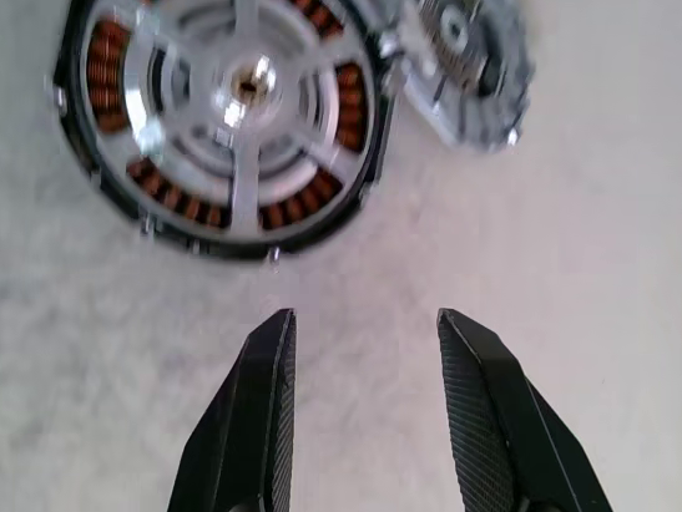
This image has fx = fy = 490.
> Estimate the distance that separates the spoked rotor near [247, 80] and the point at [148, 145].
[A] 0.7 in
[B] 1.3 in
B
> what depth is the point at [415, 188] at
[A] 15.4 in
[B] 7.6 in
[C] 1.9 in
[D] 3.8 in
B
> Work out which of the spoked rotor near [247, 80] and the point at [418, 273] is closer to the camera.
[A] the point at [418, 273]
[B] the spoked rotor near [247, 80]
B
